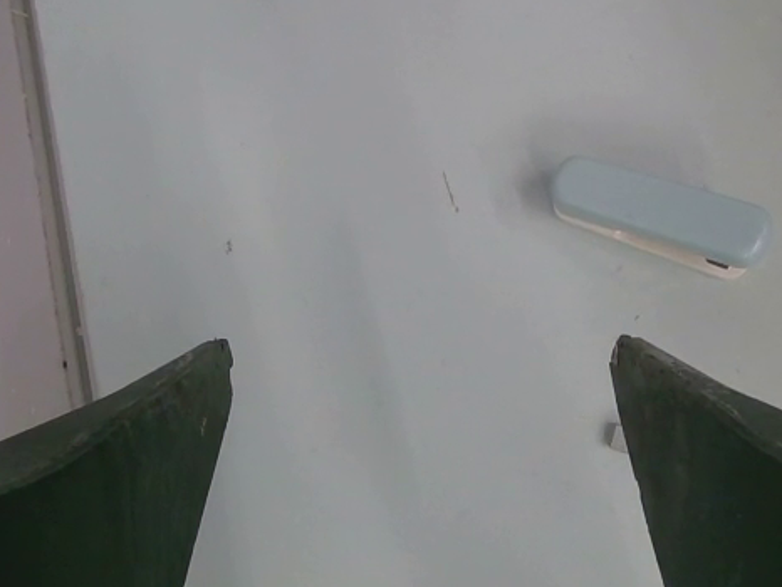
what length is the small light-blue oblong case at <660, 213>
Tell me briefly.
10.5 cm, roughly.
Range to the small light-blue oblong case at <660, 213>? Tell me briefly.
Around 31.4 cm.
